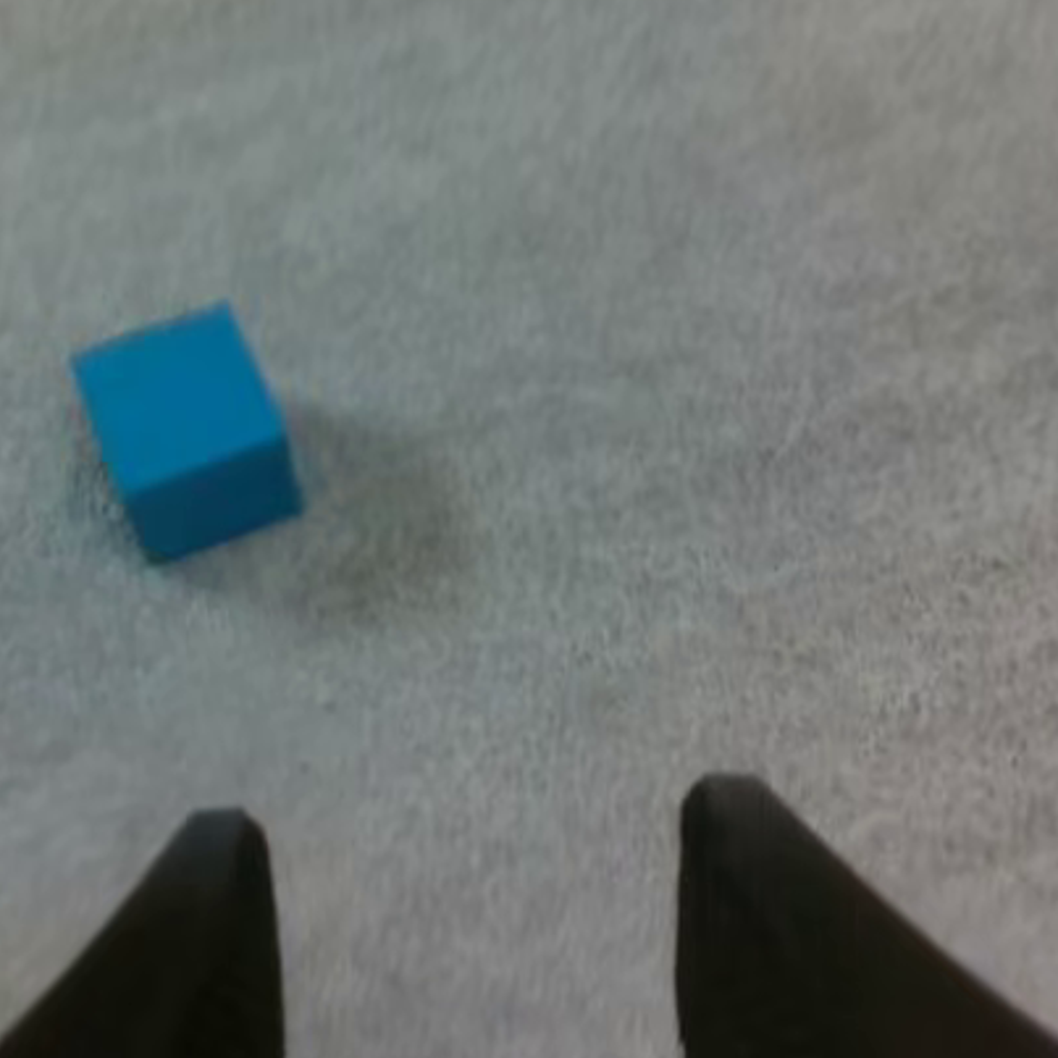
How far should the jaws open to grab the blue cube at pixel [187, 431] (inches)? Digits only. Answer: 1.5
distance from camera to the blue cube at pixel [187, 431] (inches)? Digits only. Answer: 13.1
